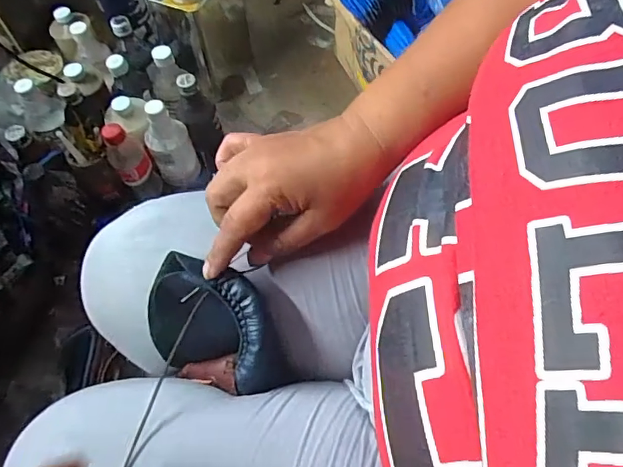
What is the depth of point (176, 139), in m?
0.768
